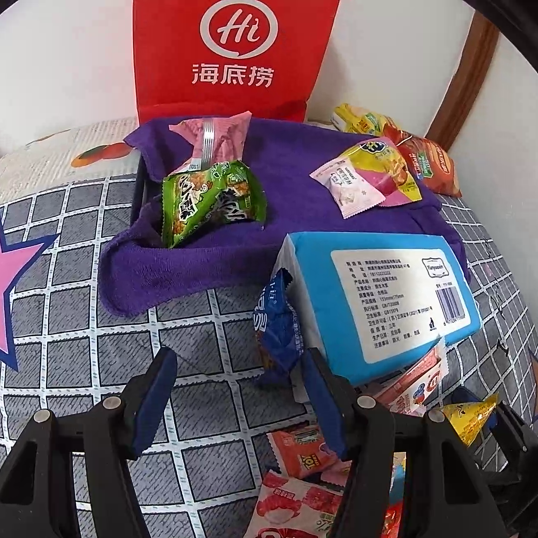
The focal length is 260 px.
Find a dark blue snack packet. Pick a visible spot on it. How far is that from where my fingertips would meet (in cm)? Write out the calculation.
Where the fingertips would meet: pixel (239, 353), depth ≈ 13.1 cm
Dark blue snack packet: pixel (275, 318), depth ≈ 12.1 cm
Ahead = object depth - fingertip depth = 12.1 - 13.1 = -1.0 cm
Right of the fingertips ≈ 1.7 cm
Down from the fingertips ≈ -2.0 cm
Distance = sqrt(ahead^2 + right^2 + down^2) = sqrt((-1.0)^2 + 1.7^2 + (-2.0)^2) = 2.8 cm
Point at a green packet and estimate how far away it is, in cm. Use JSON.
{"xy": [224, 193], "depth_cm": 16.2}
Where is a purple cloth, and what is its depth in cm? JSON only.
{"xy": [139, 275], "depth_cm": 14.5}
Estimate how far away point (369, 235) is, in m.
0.145
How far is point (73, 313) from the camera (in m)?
0.151
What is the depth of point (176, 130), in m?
0.204
